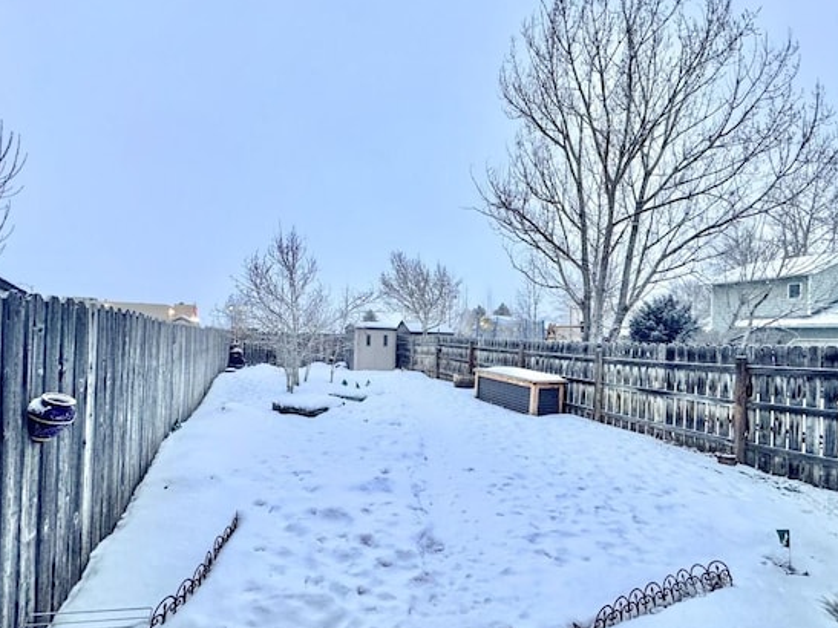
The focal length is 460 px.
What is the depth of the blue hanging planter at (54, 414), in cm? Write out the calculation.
Endpoints: (25, 417), (76, 417)
True size ≈ 21.9 cm
Size in pixels = 76 - 25 = 51 px
Distance = focal length * true size / size in pixels = 460 * 21.9 / 51 = 197.5 cm
